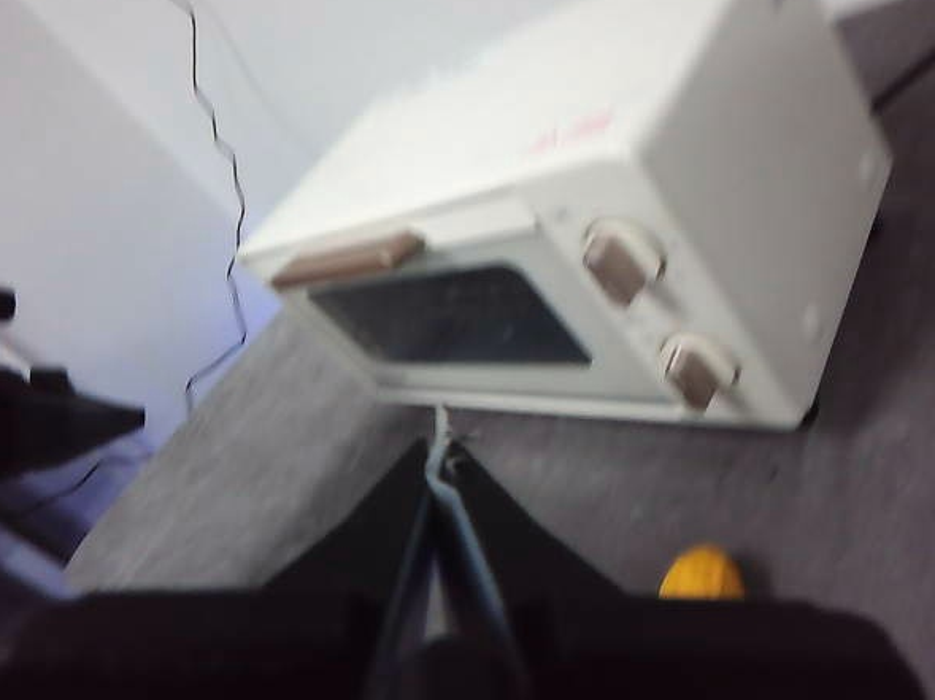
Operator: Quick one: fingertip distance to the brown handle (metres)? Leave out the unit.
Robot: 0.244
